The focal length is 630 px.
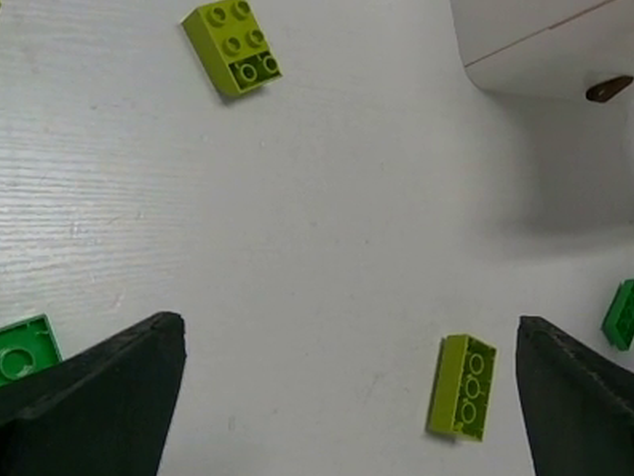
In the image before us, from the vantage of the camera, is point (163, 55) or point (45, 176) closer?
point (45, 176)

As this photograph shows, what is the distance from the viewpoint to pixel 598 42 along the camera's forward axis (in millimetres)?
399

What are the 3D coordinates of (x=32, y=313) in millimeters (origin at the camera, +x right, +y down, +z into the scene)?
(-121, 33, 278)

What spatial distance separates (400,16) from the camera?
1.456 ft

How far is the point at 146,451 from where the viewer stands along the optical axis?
0.13m

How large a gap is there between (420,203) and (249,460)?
0.20 meters

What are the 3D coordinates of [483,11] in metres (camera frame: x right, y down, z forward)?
(0.122, -0.166, 0.456)

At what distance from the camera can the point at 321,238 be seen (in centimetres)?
37.3

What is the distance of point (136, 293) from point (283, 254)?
8.6 centimetres

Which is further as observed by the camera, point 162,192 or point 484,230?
point 484,230

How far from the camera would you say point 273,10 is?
380mm

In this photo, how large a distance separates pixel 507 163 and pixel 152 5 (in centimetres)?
28.9

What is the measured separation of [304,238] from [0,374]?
0.17 m

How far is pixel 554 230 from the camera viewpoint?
51.5 centimetres

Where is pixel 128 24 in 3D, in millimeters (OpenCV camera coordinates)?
(-94, -106, 325)

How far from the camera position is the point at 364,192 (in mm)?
398

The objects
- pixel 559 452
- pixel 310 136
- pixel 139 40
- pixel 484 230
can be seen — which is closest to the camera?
pixel 559 452

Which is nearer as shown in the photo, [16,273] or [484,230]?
[16,273]

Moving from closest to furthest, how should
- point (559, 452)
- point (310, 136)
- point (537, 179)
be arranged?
point (559, 452) → point (310, 136) → point (537, 179)

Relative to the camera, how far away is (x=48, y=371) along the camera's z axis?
0.352ft

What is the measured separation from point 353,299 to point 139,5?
19.8 cm

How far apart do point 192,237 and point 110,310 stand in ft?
0.18

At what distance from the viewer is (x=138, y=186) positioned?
12.37 inches
